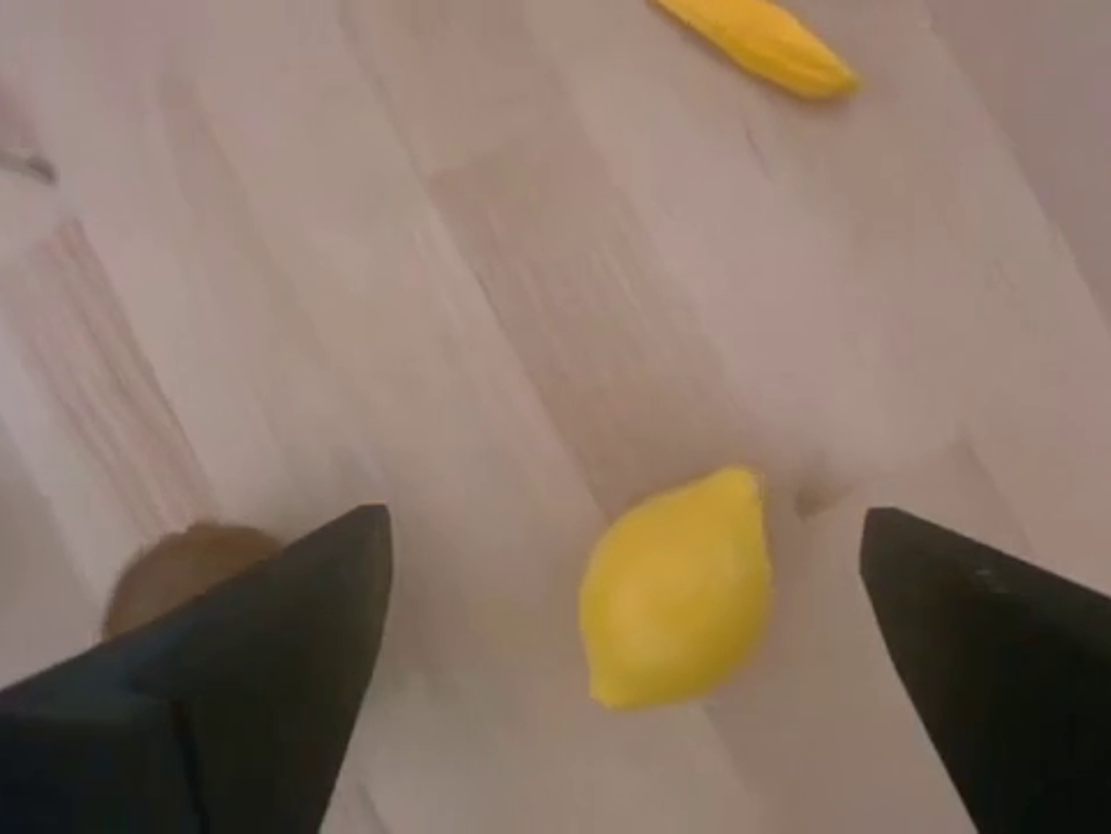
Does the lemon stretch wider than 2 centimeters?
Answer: yes
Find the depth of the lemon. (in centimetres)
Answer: 16.9 centimeters
